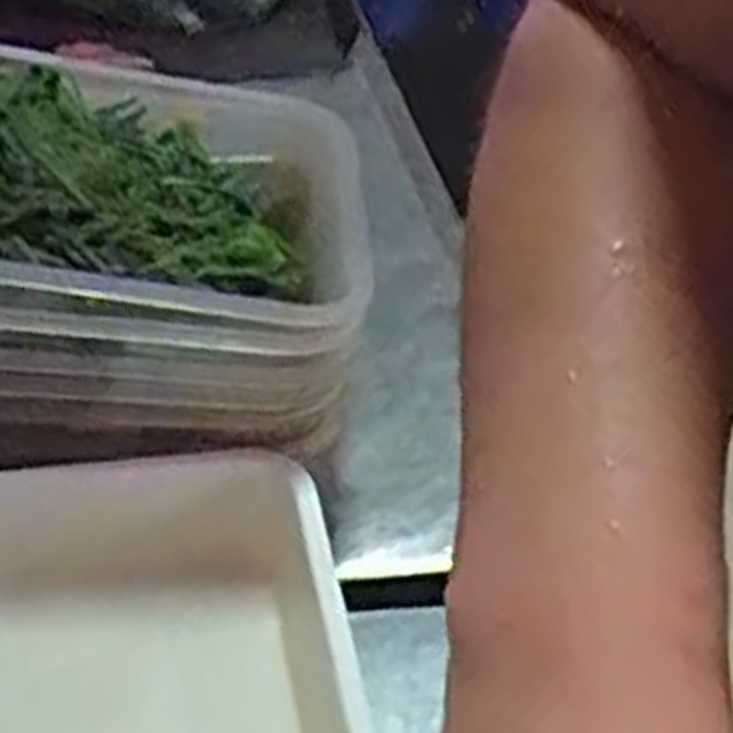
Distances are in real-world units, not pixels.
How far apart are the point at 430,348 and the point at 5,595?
27.4cm

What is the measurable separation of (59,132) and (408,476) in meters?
0.24

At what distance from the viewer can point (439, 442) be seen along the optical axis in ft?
2.26

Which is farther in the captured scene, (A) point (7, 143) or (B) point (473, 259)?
(A) point (7, 143)

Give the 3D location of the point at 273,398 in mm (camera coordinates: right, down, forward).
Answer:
(-40, 13, 572)

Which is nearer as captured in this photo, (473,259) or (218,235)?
(473,259)

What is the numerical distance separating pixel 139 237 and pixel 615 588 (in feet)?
1.20

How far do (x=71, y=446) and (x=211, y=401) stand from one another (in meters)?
0.06

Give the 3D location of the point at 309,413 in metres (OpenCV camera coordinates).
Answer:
(-0.025, 0.020, 0.585)

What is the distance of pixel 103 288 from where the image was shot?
1.778 feet

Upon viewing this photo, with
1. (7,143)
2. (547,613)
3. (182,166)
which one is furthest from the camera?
(182,166)

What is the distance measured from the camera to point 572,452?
0.30m

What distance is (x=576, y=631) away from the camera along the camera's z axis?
0.27 m

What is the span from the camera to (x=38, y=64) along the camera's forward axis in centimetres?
69.9

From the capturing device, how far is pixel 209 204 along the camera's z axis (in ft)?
2.13

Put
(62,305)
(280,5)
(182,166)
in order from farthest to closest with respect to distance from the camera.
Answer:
1. (280,5)
2. (182,166)
3. (62,305)

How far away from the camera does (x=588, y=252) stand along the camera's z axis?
32.9 centimetres

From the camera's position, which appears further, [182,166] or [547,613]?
[182,166]

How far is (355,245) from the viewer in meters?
0.62

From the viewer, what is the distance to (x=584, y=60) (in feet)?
1.17

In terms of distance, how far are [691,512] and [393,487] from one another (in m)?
0.37

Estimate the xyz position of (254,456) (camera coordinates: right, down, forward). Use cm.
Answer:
(-4.9, 3.9, 58.4)
